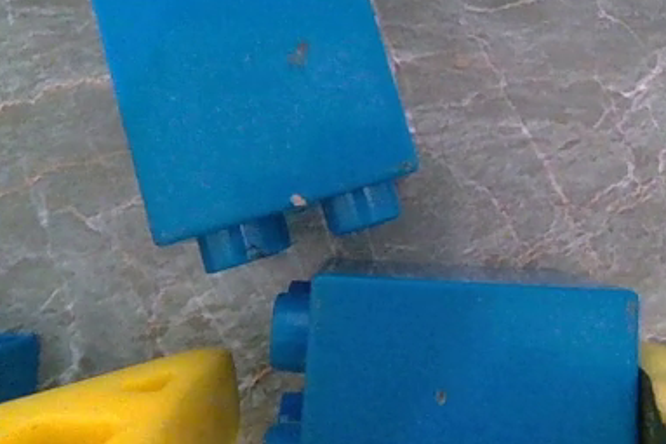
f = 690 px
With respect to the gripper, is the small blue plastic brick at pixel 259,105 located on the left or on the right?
Hmm, left.

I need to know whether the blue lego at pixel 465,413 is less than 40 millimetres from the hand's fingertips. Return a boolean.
True

